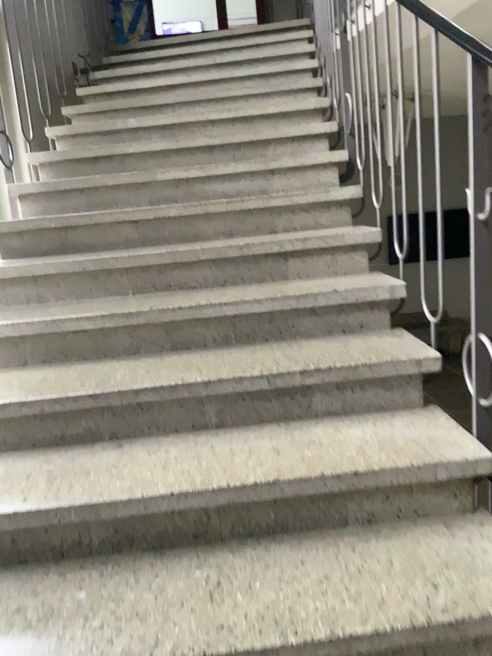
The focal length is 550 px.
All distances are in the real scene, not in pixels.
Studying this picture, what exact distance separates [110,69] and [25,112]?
155cm

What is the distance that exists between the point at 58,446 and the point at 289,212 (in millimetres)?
1345

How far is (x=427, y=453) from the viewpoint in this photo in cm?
133

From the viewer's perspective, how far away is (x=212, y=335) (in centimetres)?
182

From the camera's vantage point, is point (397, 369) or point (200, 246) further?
point (200, 246)

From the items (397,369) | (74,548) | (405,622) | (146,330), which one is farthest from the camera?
(146,330)

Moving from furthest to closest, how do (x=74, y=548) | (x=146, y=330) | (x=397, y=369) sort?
(x=146, y=330), (x=397, y=369), (x=74, y=548)

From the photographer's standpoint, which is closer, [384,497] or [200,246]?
[384,497]

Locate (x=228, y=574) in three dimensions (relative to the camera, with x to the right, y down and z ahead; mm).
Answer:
(-37, 559, 1206)

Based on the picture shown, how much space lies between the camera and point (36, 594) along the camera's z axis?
1.19 metres

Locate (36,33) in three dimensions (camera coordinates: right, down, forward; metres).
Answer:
(-1.15, -1.58, 3.00)

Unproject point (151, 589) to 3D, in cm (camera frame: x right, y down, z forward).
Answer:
(-20, 58, 117)

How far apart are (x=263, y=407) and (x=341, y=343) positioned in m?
0.35

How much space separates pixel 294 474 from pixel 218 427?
1.15 ft

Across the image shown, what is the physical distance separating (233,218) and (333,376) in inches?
41.2

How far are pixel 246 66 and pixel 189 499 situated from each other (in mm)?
3349

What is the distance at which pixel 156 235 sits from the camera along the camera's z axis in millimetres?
2291

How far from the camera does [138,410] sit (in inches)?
60.2

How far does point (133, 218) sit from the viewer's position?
2.37 m

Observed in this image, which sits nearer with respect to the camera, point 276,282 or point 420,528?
point 420,528

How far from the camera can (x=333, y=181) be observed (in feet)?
8.43

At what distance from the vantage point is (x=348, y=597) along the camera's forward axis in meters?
1.09

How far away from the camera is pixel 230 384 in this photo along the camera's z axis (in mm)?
1528
